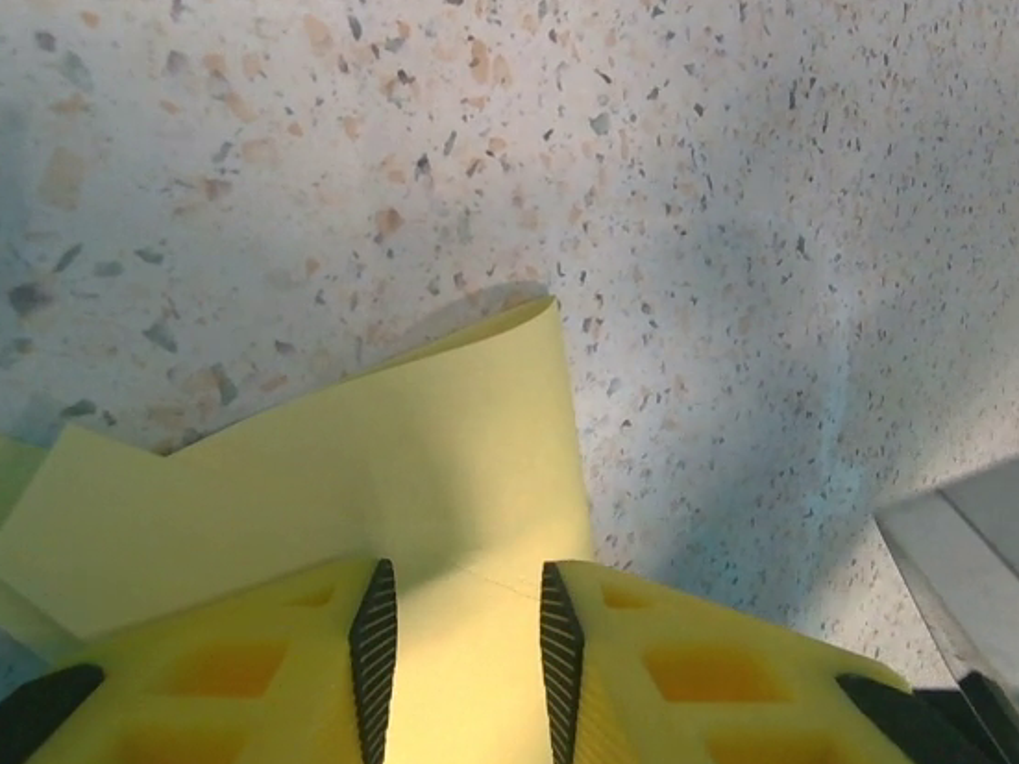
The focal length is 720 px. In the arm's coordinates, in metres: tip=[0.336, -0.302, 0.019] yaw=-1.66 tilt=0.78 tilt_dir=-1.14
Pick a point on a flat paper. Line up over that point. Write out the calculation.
Flat paper: pixel (383, 459)
Going straight down, the gripper lands at: (426, 570)
Gap right in the image ≈ -0.008 m
Gap up in the image ≈ 0.017 m
Image right, in the arm's axes = (cos(yaw), sin(yaw)) = (cos(-1.66), sin(-1.66)) = (-0.089, -0.996)
Image up, in the arm's axes = (-sin(yaw), cos(yaw)) = (0.996, -0.089)
Move = gap right × image right + gap up × image up = -0.008 × (-0.089, -0.996) + 0.017 × (0.996, -0.089) = (0.018, 0.006) m
Target = tip + move = (0.336, -0.302) + (0.018, 0.006) = (0.354, -0.296) m
Distance to move = √(0.018² + 0.006²) = 0.019 m
Lined up already (within 0.02 m)? 0.019 < 0.02, so yes
